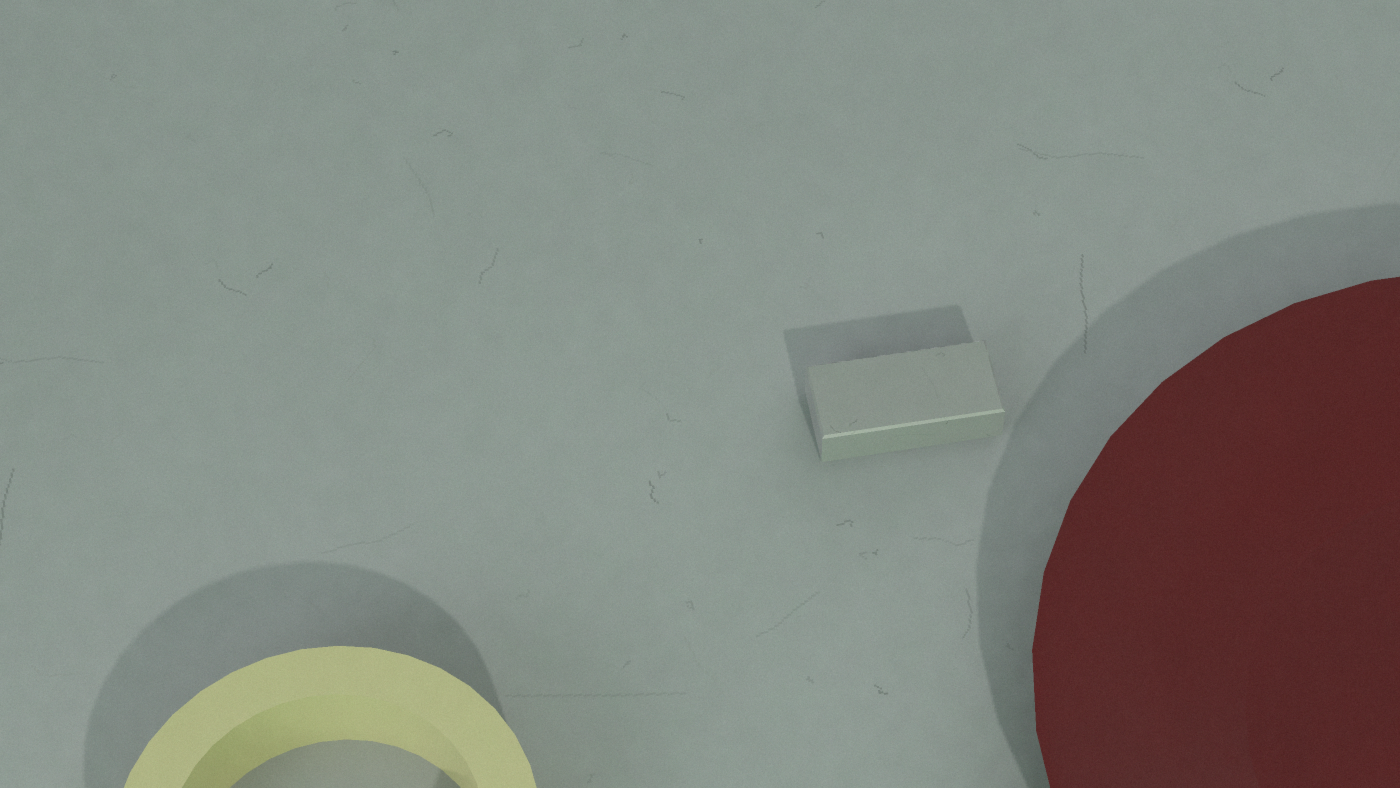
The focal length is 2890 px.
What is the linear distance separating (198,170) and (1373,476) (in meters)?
0.34

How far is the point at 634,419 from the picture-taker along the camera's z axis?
0.79 metres

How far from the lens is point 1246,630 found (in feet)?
2.43

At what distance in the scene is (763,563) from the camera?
75.9cm

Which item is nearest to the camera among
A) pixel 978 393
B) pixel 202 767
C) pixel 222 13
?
pixel 202 767

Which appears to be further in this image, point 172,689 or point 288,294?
point 288,294

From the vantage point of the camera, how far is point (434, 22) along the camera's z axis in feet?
2.84

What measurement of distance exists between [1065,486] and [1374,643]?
0.297 ft

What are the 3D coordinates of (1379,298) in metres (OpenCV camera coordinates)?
(0.183, -0.026, 0.776)

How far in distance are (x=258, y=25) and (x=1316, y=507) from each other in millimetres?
344

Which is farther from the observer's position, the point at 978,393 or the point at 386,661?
the point at 978,393

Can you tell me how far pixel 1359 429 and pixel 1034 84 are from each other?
5.95 inches

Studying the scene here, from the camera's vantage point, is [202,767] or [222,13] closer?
[202,767]

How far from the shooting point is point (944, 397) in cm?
77.3

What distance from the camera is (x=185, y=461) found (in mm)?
779

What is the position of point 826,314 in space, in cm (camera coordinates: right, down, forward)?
(3.5, -2.2, 80.4)

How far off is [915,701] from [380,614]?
0.462ft

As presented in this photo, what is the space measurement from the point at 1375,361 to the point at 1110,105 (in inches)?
4.78

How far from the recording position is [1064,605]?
2.377 ft

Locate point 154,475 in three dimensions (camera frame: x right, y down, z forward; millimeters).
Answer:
(-147, 22, 777)

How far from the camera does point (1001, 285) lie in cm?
80.9

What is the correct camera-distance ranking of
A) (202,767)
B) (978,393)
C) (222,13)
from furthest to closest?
(222,13) > (978,393) > (202,767)

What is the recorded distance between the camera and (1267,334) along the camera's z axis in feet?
2.52
